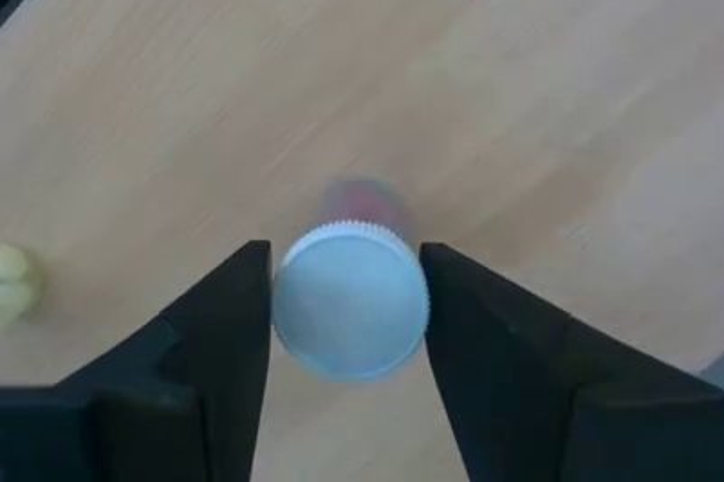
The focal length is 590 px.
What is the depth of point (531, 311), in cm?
7.5
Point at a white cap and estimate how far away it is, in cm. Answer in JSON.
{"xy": [351, 293], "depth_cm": 9.7}
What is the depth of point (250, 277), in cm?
8.8
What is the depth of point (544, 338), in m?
0.07
